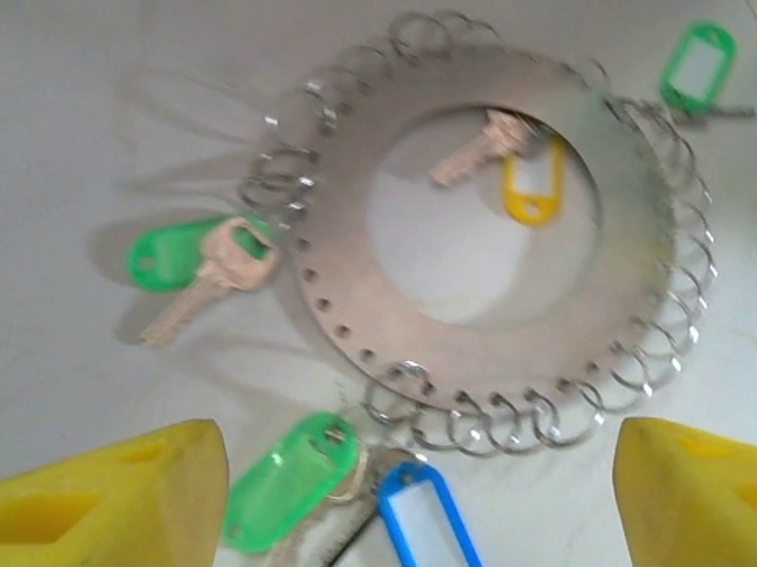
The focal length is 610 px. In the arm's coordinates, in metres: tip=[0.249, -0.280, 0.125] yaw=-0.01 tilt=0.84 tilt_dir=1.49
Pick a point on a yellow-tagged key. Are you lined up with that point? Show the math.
Yellow-tagged key: at (519, 170)
Where the gripper would land if lowered vertically: (394, 461)
Error right in the image ~ 0.047 m
Error up in the image ~ 0.102 m
Image right, in the arm's axes = (cos(yaw), sin(yaw)) = (cos(-0.01), sin(-0.01)) = (1.000, -0.010)
Image up, in the arm's axes = (-sin(yaw), cos(yaw)) = (0.010, 1.000)
Move = error right * image right + error up * image up = 0.047 * (1.000, -0.010) + 0.102 * (0.010, 1.000) = (0.048, 0.102) m
New position = tip + move = (0.249, -0.280) + (0.048, 0.102) = (0.297, -0.178) m
Distance to move = sqrt(0.048**2 + 0.102**2) = 0.113 m
Lined up (within 0.02 m)? 0.113 >= 0.02, so no
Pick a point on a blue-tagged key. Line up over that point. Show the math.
Blue-tagged key: at (433, 544)
Where the gripper would land if lowered vertically: (394, 461)
Error right in the image ~ 0.012 m
Error up in the image ~ -0.024 m
Image right, in the arm's axes = (cos(yaw), sin(yaw)) = (cos(-0.01), sin(-0.01)) = (1.000, -0.010)
Image up, in the arm's axes = (-sin(yaw), cos(yaw)) = (0.010, 1.000)
Move = error right * image right + error up * image up = 0.012 * (1.000, -0.010) + (-0.024) * (0.010, 1.000) = (0.012, -0.024) m
New position = tip + move = (0.249, -0.280) + (0.012, -0.024) = (0.261, -0.304) m
Distance to move = sqrt(0.012**2 + (-0.024)**2) = 0.027 m
Lined up to begin with (within 0.02 m)? 0.027 >= 0.02, so no
